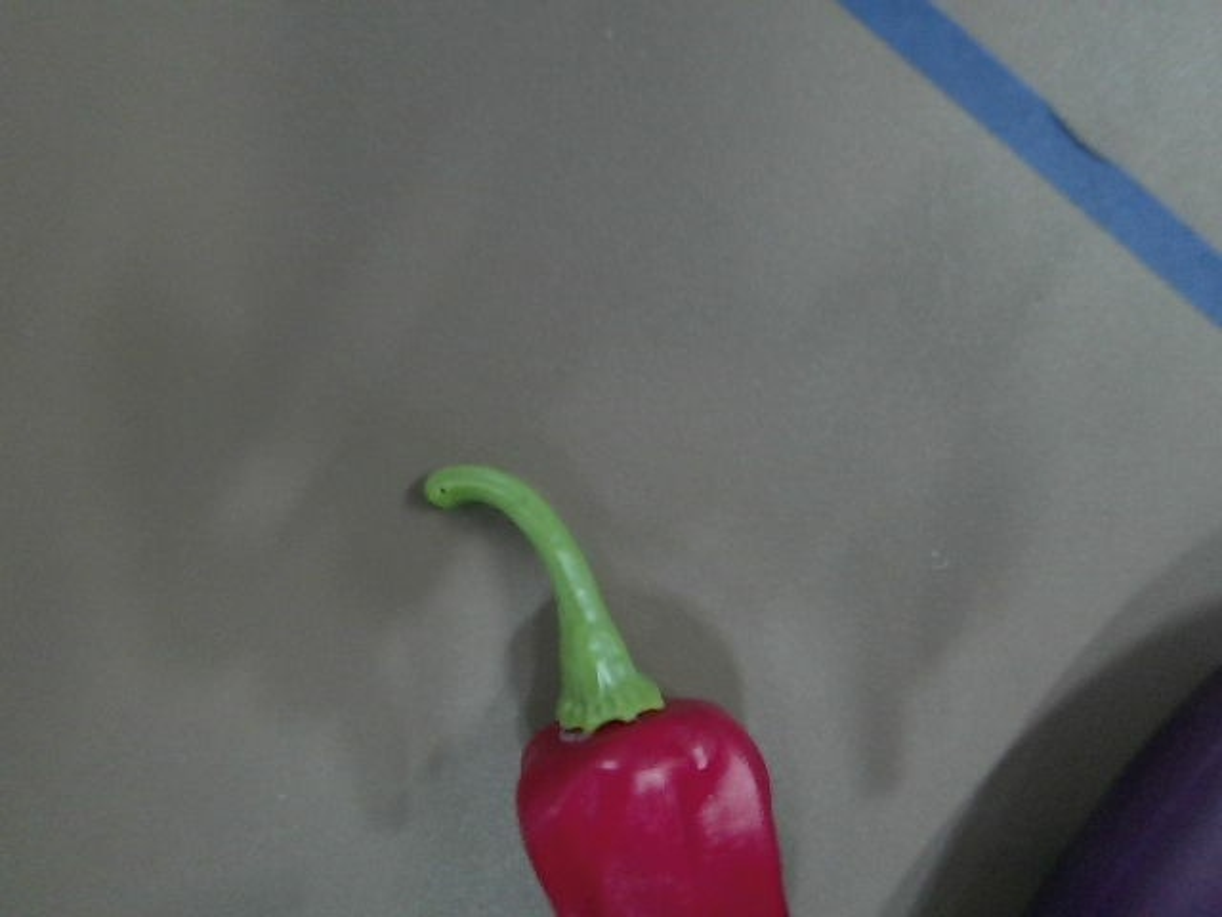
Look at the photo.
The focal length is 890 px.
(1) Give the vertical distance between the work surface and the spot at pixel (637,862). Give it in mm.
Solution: 31 mm.
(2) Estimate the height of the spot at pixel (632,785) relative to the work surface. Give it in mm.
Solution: 30 mm.
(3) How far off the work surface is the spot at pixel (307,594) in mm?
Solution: 0 mm.
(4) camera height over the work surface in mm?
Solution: 159 mm.
